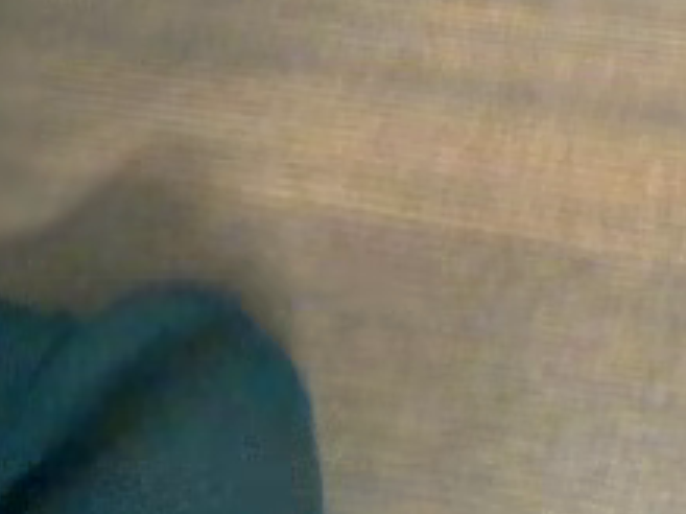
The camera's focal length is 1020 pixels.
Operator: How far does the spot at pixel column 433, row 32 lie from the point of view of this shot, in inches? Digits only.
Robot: 10.6
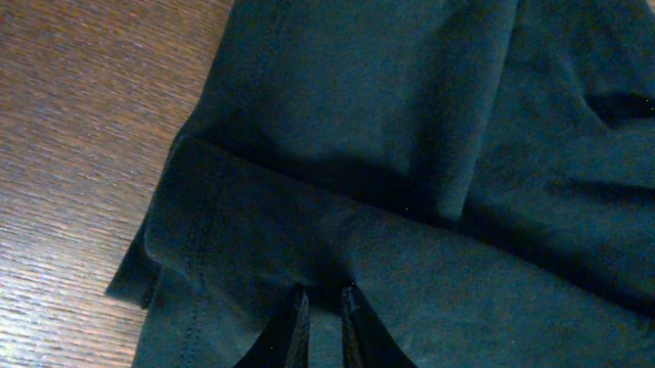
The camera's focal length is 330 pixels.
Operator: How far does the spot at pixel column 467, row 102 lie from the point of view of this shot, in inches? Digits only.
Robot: 4.1
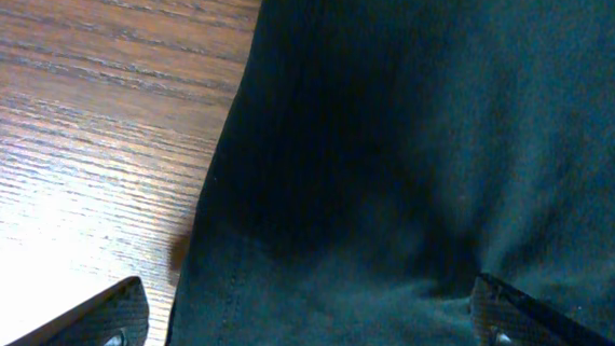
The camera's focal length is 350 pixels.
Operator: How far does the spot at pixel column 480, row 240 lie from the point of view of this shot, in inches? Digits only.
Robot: 3.9
